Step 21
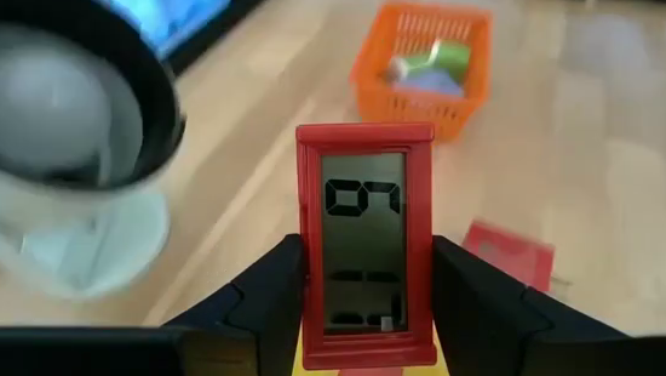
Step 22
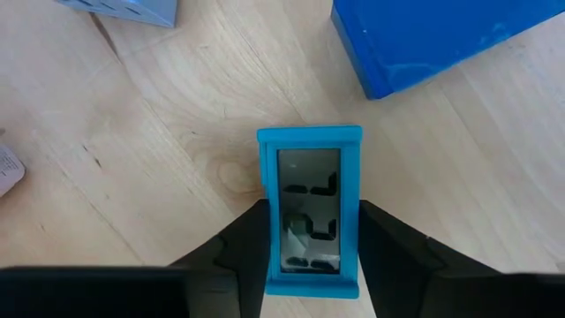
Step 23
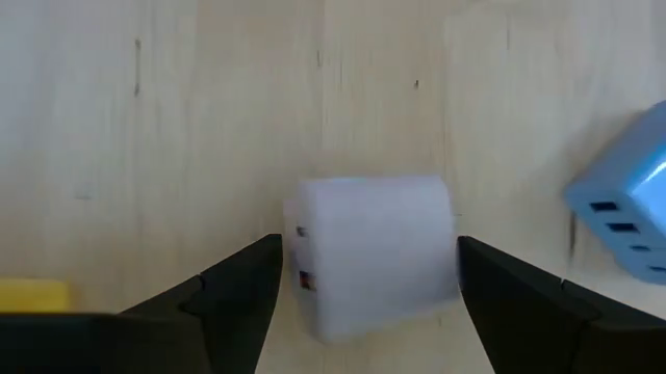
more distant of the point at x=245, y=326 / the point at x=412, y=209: point at x=412, y=209
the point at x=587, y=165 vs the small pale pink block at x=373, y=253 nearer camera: small pale pink block at x=373, y=253
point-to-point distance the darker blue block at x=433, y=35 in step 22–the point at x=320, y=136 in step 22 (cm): 4.8
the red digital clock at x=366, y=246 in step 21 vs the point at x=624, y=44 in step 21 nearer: red digital clock at x=366, y=246 in step 21
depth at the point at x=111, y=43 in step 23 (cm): 12.1
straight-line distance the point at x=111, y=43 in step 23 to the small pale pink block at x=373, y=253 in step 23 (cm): 11.9
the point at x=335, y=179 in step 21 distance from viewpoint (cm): 10.1
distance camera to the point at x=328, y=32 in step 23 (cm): 13.0
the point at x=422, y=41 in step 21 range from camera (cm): 43.3
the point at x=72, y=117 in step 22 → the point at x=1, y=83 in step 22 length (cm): 3.3
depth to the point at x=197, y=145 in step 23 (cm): 12.1
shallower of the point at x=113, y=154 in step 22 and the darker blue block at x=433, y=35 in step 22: darker blue block at x=433, y=35 in step 22
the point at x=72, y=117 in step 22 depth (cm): 12.0
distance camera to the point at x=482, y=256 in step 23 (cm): 8.9
